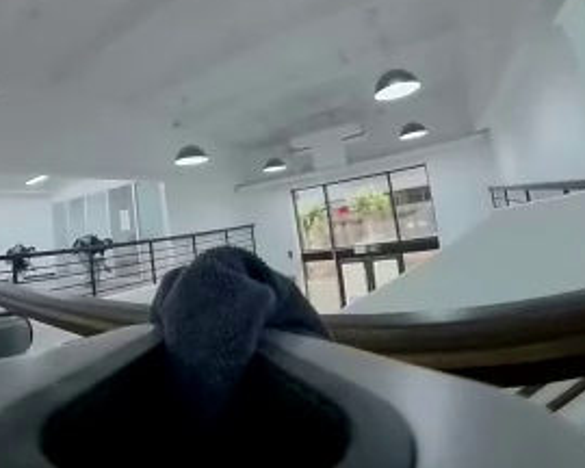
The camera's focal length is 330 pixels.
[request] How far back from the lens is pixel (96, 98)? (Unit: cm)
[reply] 408.6 cm
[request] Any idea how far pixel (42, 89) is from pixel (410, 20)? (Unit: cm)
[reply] 527.9 cm
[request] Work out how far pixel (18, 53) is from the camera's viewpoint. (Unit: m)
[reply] 2.610 m
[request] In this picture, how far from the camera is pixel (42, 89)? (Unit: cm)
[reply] 344.3 cm
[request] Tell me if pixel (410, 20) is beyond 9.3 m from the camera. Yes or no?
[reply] No
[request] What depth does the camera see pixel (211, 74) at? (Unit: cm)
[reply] 426.9 cm
